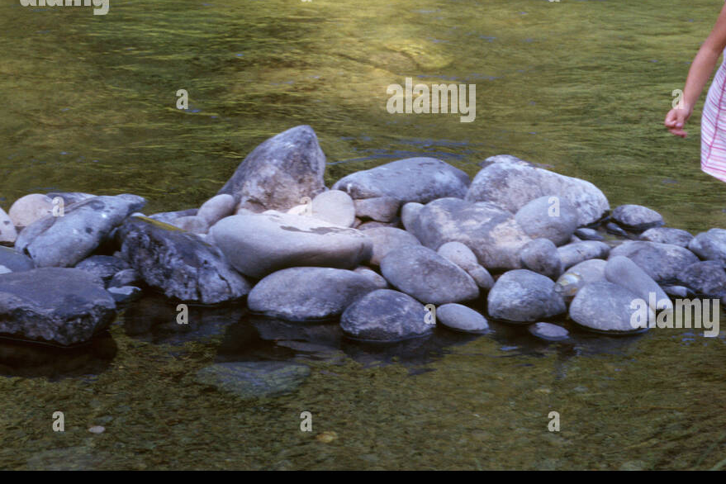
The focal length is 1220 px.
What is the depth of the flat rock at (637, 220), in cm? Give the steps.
Endpoints: (611, 212), (663, 225)
Actual size ≈ 18.9 cm
Apparent size = √((663 - 611)² + (225 - 212)²) = 54 px
Depth = focal length · actual size / apparent size = 1220 · 18.9 / 54 = 427.0 cm
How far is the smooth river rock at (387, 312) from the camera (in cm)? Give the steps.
Endpoints: (341, 316), (434, 316)
Actual size ≈ 28.1 cm
Apparent size = 434 - 341 = 93 px
Depth = focal length · actual size / apparent size = 1220 · 28.1 / 93 = 368.6 cm
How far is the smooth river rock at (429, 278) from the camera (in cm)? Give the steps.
Endpoints: (386, 254), (473, 300)
Actual size ≈ 31.1 cm
Apparent size = √((473 - 386)² + (300 - 254)²) = 98 px
Depth = focal length · actual size / apparent size = 1220 · 31.1 / 98 = 387.2 cm
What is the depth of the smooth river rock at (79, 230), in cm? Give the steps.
Endpoints: (40, 267), (123, 194)
Actual size ≈ 36.5 cm
Apparent size = √((123 - 40)² + (267 - 194)²) = 111 px
Depth = focal length · actual size / apparent size = 1220 · 36.5 / 111 = 401.2 cm
